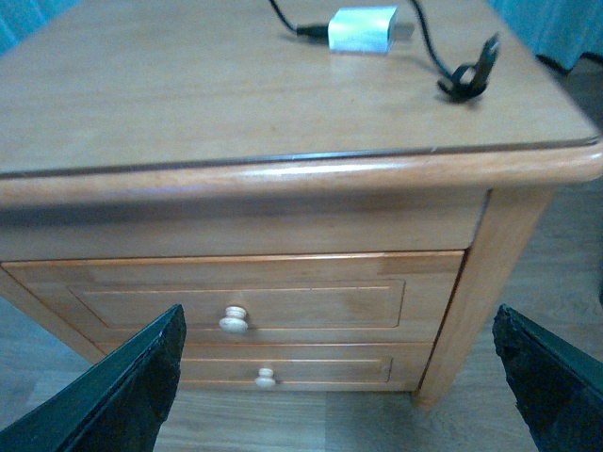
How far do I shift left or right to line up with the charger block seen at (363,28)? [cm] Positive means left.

-3.7

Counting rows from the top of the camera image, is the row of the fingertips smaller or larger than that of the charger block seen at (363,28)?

larger

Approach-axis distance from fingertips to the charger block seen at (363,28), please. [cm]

24.5

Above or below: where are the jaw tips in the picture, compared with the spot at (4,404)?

above

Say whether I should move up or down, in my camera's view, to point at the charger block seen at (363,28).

up

